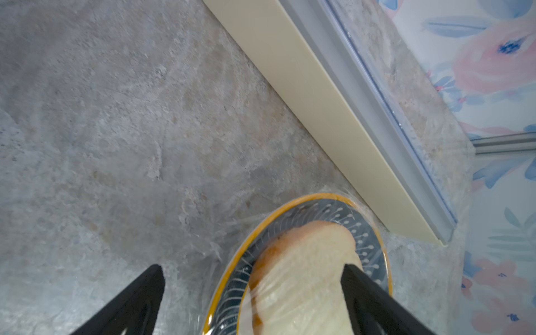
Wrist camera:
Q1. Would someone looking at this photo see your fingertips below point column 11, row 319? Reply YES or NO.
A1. NO.

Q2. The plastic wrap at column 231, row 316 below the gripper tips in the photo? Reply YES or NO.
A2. YES.

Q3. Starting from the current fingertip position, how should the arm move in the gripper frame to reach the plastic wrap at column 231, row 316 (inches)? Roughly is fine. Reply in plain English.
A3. Roughly 1 inch to the left, 2 inches down and 0 inches forward.

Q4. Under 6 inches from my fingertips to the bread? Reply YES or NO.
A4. YES

